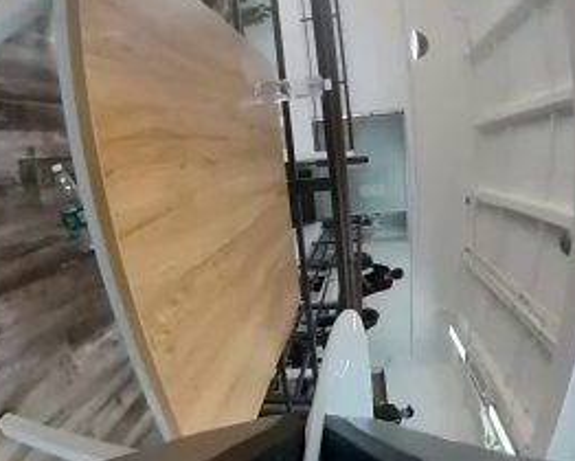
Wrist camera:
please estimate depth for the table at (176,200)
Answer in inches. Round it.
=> The table at (176,200) appears at a camera distance of 20 in.
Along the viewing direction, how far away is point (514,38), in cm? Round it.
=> The estimated depth of point (514,38) from the camera is 353 cm.
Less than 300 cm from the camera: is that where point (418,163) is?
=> no
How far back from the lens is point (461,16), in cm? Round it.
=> Looking through the camera, point (461,16) is about 452 cm away.
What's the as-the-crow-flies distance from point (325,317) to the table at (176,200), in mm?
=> In the real scene, point (325,317) and the table at (176,200) are separated by 2834 mm, point to point.
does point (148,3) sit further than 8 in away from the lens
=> yes
